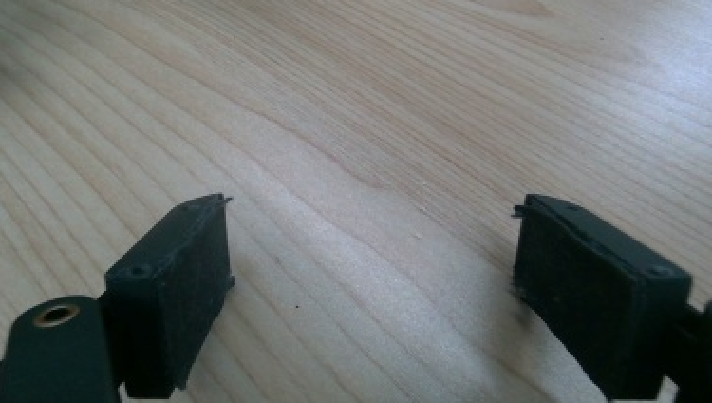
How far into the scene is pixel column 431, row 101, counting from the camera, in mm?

130 mm

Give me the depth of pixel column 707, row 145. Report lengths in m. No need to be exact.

0.12 m

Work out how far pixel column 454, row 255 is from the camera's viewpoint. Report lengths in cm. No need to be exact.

11 cm

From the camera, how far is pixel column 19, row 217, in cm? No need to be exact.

11 cm

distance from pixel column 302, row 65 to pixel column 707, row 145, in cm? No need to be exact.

12 cm

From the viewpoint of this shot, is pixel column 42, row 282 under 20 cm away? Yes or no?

Yes

